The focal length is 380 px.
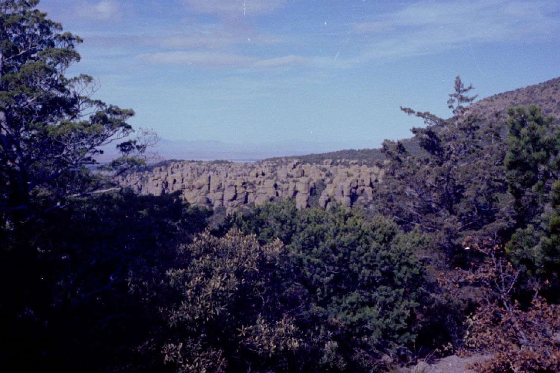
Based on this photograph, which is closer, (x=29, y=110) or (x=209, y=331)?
(x=209, y=331)

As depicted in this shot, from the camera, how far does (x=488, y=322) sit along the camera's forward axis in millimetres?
9150

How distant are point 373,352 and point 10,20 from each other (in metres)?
19.1

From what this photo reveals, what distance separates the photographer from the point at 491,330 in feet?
29.3

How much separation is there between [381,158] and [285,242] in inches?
2216

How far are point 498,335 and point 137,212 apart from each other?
14.4m

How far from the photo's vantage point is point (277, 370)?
11.9 m

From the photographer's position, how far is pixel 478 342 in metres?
9.39

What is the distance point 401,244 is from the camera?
16.5 meters

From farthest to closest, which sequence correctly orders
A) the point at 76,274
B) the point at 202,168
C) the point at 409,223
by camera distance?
the point at 202,168 > the point at 409,223 > the point at 76,274

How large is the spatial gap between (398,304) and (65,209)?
13712 millimetres

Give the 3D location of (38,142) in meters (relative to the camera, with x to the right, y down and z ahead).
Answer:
(-8.49, -1.53, 12.99)

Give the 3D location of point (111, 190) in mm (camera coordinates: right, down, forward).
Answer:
(-6473, 143, 14384)

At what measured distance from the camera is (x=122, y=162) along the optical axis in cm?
1463

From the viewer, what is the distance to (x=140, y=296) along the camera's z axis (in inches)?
374

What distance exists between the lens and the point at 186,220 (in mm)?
18476

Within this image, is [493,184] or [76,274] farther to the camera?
[493,184]

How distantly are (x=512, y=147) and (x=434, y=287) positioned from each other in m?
9.23

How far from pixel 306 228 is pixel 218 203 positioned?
4021 cm

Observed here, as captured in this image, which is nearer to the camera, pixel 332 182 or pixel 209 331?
pixel 209 331

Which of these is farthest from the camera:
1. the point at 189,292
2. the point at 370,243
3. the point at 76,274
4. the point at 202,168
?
the point at 202,168

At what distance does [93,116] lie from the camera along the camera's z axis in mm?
14485

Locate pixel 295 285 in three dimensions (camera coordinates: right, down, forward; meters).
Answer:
(0.60, 4.02, 15.79)
